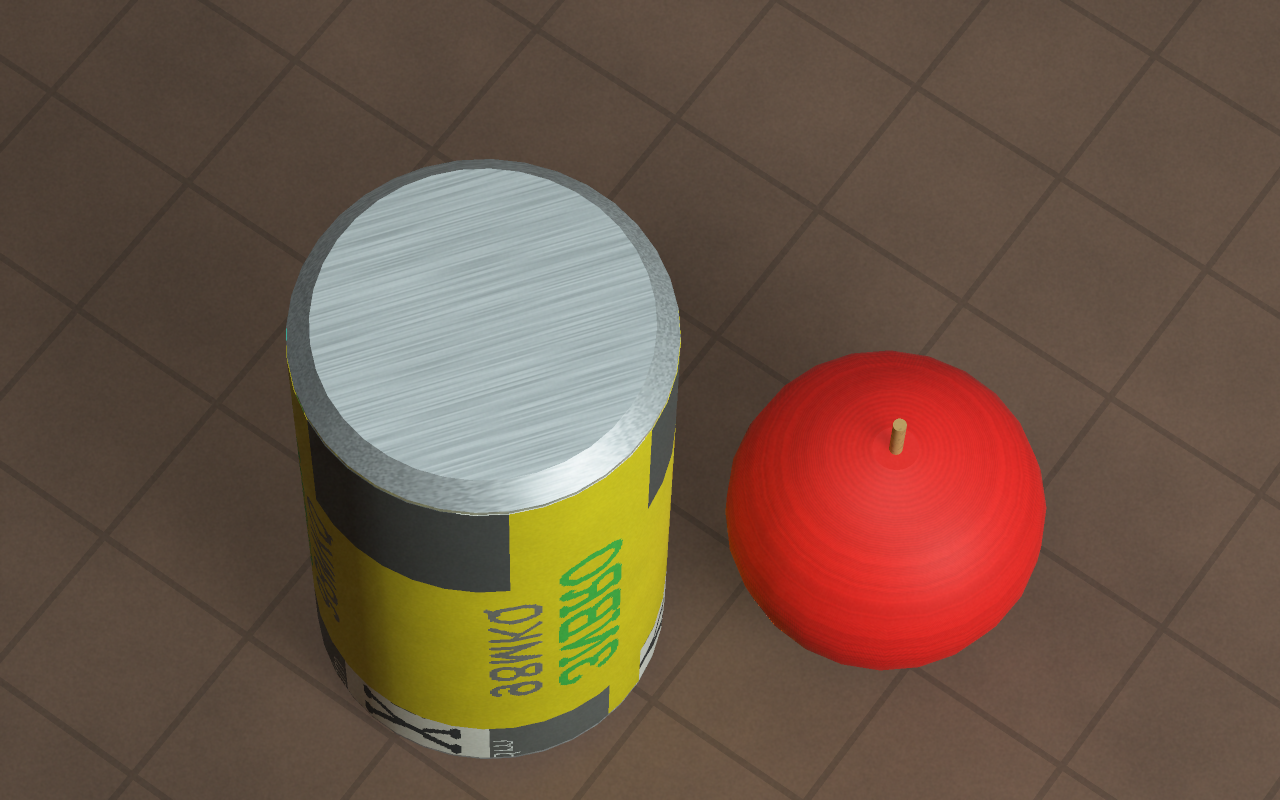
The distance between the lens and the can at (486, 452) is 72.5 centimetres.
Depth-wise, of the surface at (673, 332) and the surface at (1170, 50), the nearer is the surface at (673, 332).
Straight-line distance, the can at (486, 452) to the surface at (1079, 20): 22.9 centimetres.
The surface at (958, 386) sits 81.3 centimetres from the camera.
